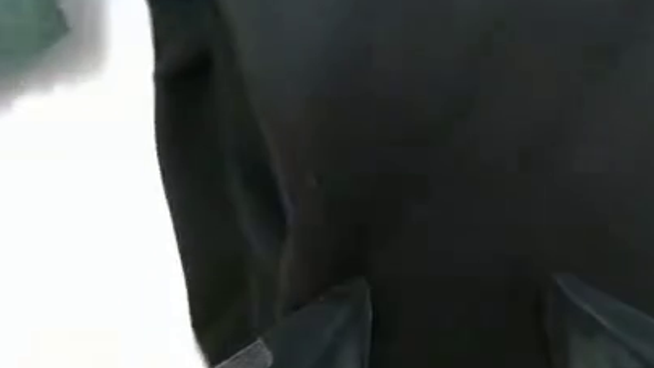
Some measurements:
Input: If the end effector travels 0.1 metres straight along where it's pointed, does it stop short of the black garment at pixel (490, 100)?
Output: nope
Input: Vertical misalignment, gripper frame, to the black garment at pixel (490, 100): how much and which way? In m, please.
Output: 0.033 metres up
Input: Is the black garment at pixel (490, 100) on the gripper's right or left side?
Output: right
